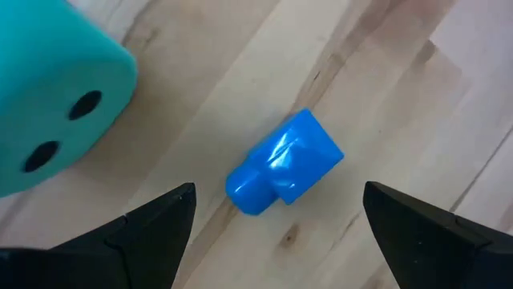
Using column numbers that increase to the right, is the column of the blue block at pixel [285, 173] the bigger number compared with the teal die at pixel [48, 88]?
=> Yes
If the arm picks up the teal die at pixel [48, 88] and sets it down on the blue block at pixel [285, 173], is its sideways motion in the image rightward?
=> Yes
